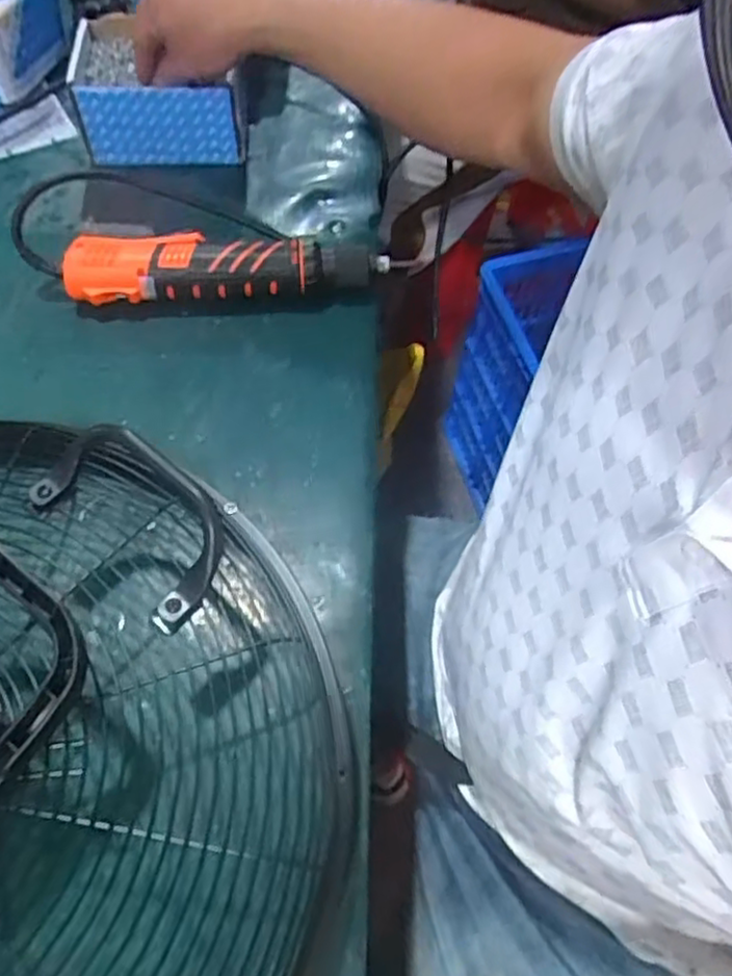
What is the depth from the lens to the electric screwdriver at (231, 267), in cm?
54.8
